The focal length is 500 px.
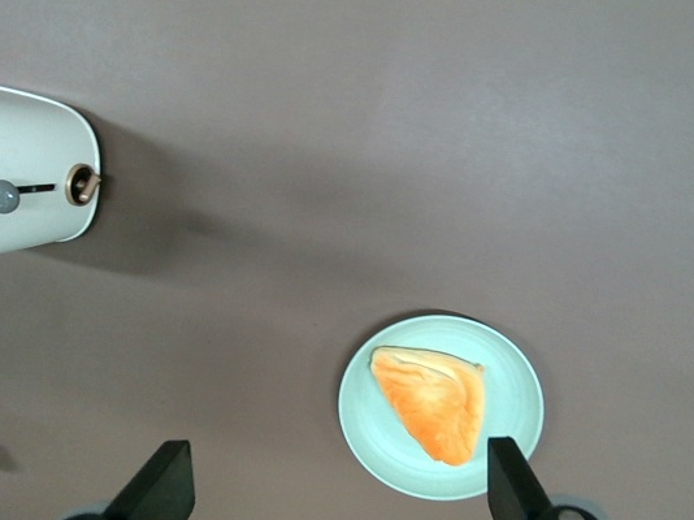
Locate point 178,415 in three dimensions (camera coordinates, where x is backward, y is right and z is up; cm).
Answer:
(-55.8, -18.4, -17.1)

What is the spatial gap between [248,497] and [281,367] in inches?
6.53

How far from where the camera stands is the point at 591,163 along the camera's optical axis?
0.44m

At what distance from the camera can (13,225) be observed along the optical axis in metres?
0.41

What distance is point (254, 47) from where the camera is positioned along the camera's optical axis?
1.524 ft

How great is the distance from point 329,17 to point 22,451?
59.0cm

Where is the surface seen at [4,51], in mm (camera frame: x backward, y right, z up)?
(-503, -331, 202)

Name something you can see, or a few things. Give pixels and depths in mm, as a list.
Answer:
- brownish dial [82,182]: 473 mm

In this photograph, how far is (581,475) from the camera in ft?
1.64

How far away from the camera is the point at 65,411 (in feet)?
1.90

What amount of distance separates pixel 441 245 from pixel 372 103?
14.6cm

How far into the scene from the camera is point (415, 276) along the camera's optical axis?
48.5 centimetres

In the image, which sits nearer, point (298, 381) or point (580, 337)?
point (580, 337)

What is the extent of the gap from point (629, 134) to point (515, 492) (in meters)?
0.42

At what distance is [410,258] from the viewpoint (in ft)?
1.58

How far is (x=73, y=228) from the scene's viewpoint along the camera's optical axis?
49.1cm

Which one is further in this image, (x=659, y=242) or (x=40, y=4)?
(x=40, y=4)

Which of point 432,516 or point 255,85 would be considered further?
point 432,516
